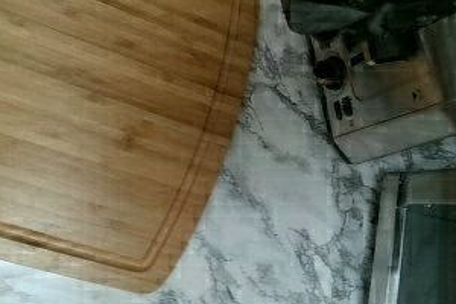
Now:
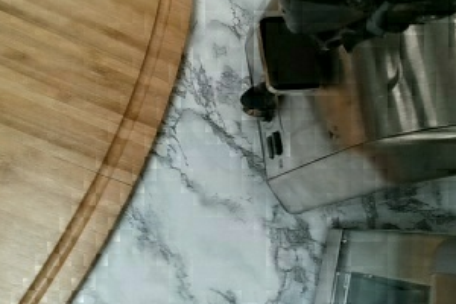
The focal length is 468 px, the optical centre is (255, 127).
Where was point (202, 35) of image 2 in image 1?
[265, 18]
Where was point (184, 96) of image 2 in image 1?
[255, 71]
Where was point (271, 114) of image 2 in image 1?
[340, 83]
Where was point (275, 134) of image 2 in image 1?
[345, 99]
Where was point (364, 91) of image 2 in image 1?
[441, 63]
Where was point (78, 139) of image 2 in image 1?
[181, 111]
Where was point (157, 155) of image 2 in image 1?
[238, 123]
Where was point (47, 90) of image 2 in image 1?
[152, 71]
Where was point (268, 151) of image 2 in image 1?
[335, 113]
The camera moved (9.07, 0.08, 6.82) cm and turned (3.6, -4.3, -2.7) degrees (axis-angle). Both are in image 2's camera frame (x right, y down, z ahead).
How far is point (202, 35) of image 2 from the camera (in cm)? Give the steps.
Match in image 1: (265, 18)
Lens distortion: small
With the camera's turn undone = (265, 18) rotated by (-3.6, 4.3, 2.7) degrees = (304, 50)
Shift in x = 304 − 202 = 102 px
Pixels from centre = 304 − 255 = 49 px
Depth = (focal length × move right − pixels from centre × move ahead) / shift = (468 × 9.07 − 49 × 6.82) / 102 = (4244.76 − 334.18) / 102 = 3910.58 / 102 = 38.3 cm
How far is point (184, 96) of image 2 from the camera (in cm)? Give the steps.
Match in image 1: (255, 71)
Lens distortion: small
With the camera's turn undone = (255, 71) rotated by (-3.6, 4.3, 2.7) degrees = (292, 101)
Shift in x = 292 − 184 = 108 px
Pixels from centre = 292 − 255 = 37 px
Depth = (focal length × move right − pixels from centre × move ahead) / shift = (468 × 9.07 − 37 × 6.82) / 108 = (4244.76 − 252.34) / 108 = 3992.42 / 108 = 37.0 cm
